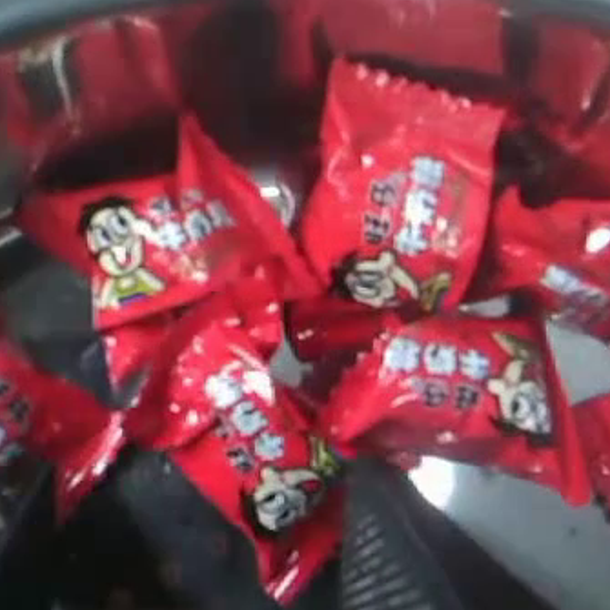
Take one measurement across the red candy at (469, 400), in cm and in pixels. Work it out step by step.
Actual size ≈ 1.9 cm
Edge pixels: (455, 457), (491, 320)
Size in pixels = √((491 − 455)² + (457 − 320)²) = 142 px
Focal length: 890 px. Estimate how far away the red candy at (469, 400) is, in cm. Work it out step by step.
Depth = focal length × actual size ÷ size in pixels = 890 × 1.9 ÷ 142 = 11.9 cm
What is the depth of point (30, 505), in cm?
9.9
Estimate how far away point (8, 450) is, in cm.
11.9
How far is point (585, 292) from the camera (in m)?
0.119
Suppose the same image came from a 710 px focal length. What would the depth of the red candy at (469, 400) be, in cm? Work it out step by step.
Depth = focal length × actual size ÷ size in pixels = 710 × 1.9 ÷ 142 = 9.5 cm
